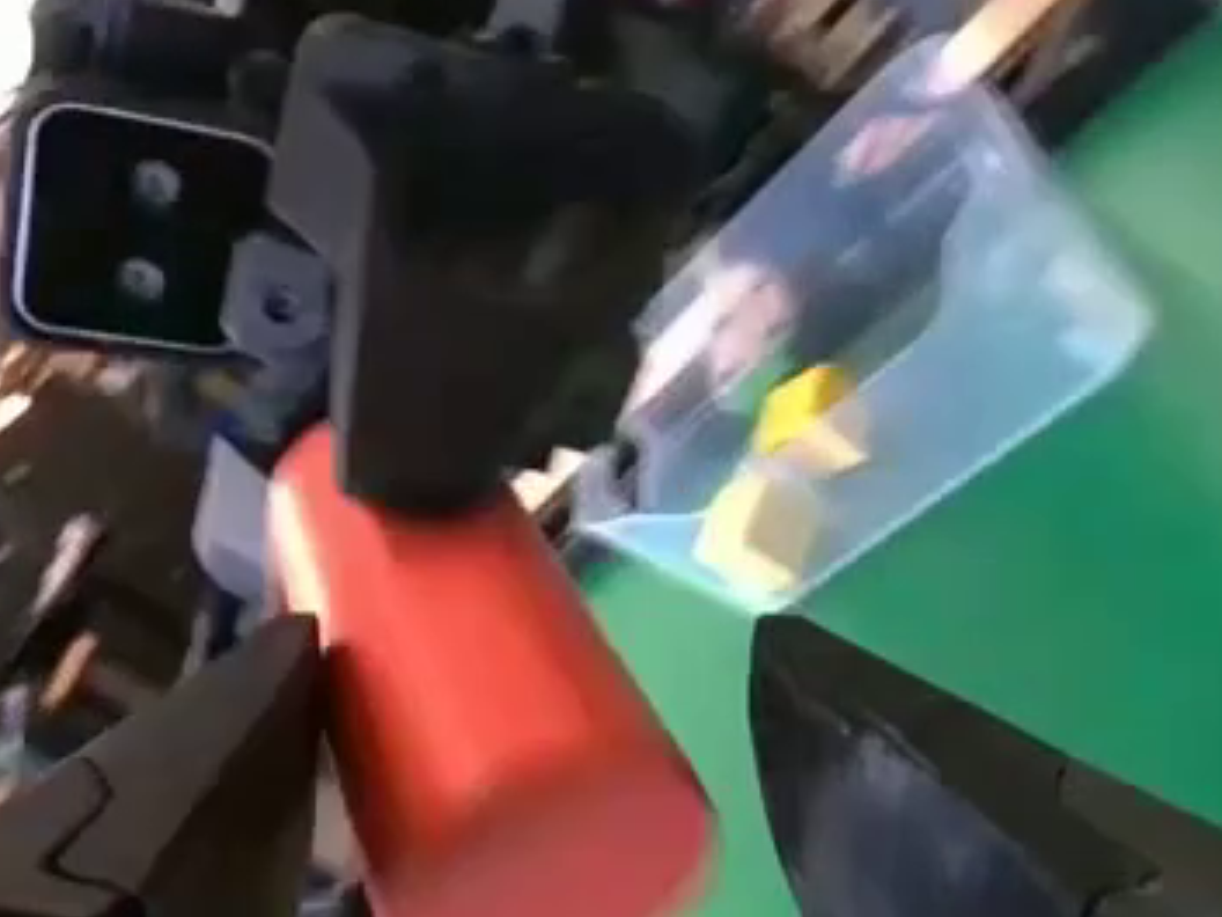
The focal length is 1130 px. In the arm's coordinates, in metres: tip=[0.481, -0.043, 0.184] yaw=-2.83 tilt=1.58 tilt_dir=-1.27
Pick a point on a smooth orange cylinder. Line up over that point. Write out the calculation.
Smooth orange cylinder: pixel (529, 811)
Spot straight below the gripper: (552, 671)
Offset right in the image ≈ -0.004 m
Offset up in the image ≈ -0.020 m
Image right, in the arm's axes = (cos(yaw), sin(yaw)) = (cos(-2.83), sin(-2.83)) = (-0.952, -0.307)
Image up, in the arm's axes = (-sin(yaw), cos(yaw)) = (0.307, -0.952)
Move = offset right * image right + offset up * image up = -0.004 * (-0.952, -0.307) + (-0.020) * (0.307, -0.952) = (-0.002, 0.020) m
Target = tip + move = (0.481, -0.043) + (-0.002, 0.020) = (0.479, -0.023) m
Length of the move = sqrt((-0.002)^2 + 0.020^2) = 0.02010 m
Lined up before moving (within 0.02 m)? 0.02010 >= 0.02, so no
